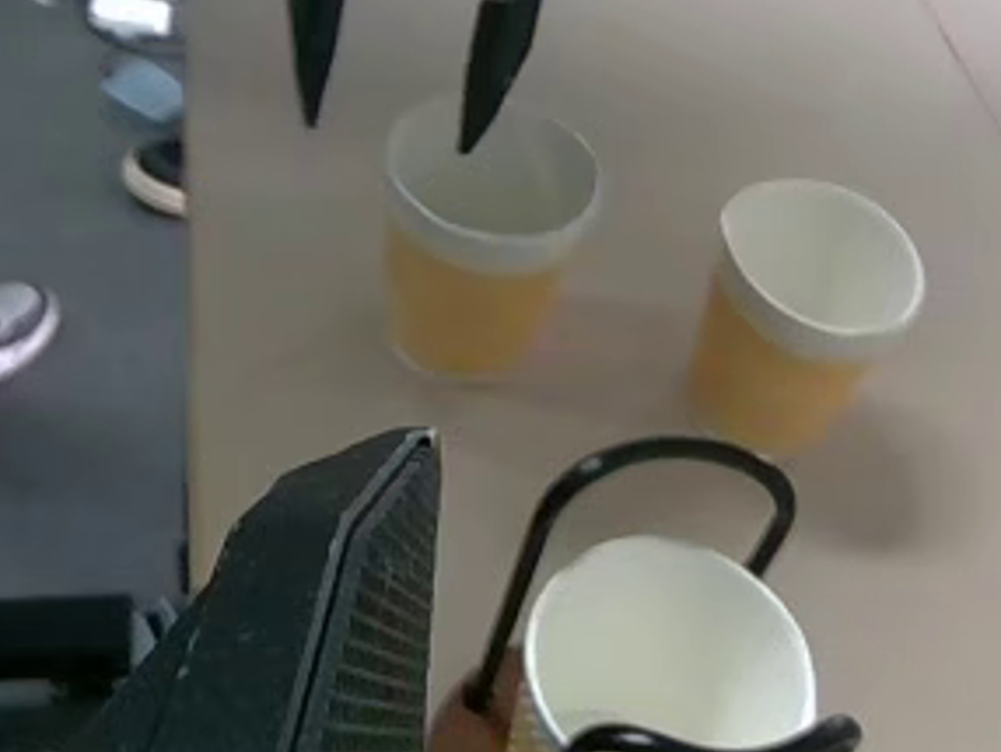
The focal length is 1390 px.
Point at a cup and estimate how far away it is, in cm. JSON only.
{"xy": [488, 278], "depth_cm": 46.3}
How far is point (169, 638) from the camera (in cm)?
7.5
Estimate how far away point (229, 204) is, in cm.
53.3
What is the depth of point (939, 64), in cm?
73.2
